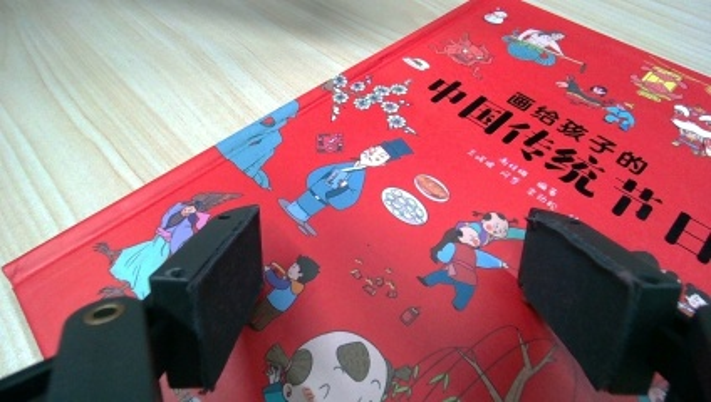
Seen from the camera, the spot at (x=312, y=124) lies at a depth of 5 inches.
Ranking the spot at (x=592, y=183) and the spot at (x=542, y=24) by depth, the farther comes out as the spot at (x=542, y=24).
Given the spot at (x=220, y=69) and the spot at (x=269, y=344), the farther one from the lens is the spot at (x=220, y=69).
